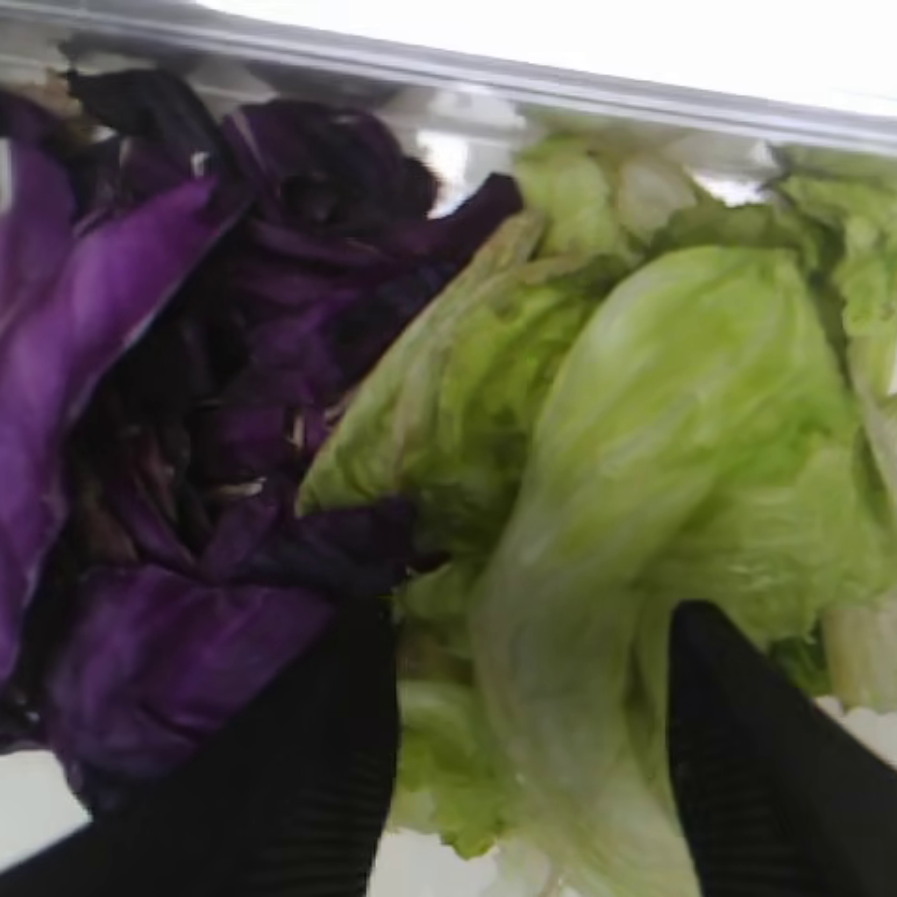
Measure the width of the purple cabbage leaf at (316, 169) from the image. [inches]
0.8 inches

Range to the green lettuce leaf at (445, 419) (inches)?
5.3 inches

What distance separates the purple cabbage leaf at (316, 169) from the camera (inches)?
5.7 inches

